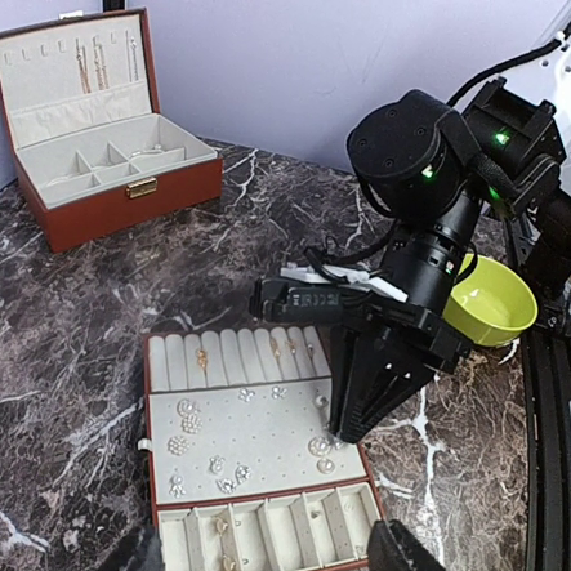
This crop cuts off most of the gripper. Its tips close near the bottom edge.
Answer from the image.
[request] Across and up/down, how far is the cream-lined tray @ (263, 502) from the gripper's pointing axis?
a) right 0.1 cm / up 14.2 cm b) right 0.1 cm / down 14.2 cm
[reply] b
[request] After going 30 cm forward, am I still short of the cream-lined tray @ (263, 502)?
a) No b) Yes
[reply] a
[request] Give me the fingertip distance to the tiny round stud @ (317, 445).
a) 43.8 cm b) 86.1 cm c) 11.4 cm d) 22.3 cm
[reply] d
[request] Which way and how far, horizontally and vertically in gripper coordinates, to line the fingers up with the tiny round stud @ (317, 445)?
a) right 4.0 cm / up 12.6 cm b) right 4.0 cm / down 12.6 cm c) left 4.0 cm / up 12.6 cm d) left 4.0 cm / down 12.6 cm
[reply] b
